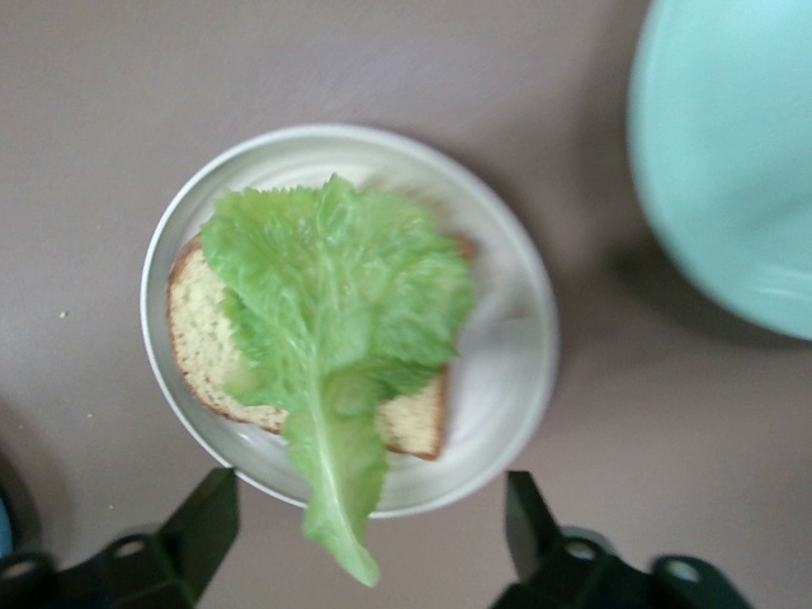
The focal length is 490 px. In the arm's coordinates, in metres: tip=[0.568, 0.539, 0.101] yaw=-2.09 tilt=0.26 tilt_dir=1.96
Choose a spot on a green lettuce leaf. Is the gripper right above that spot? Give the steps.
Green lettuce leaf: at (348, 301)
Where the gripper would land: (408, 387)
Offset right in the picture ≈ -0.023 m
Offset up in the picture ≈ 0.047 m
Picture right, in the arm's axes = (cos(yaw), sin(yaw)) = (cos(-2.09), sin(-2.09)) = (-0.496, -0.868)
Picture up, in the arm's axes = (-sin(yaw), cos(yaw)) = (0.868, -0.496)
Move = offset right · picture right + offset up · picture up = -0.023 · (-0.496, -0.868) + 0.047 · (0.868, -0.496) = (0.052, -0.003) m
New position = tip + move = (0.568, 0.539) + (0.052, -0.003) = (0.620, 0.536) m
Length of the move = √(0.052² + (-0.003)²) = 0.052 m
Lined up (within 0.02 m)? 0.052 ≥ 0.02, so no
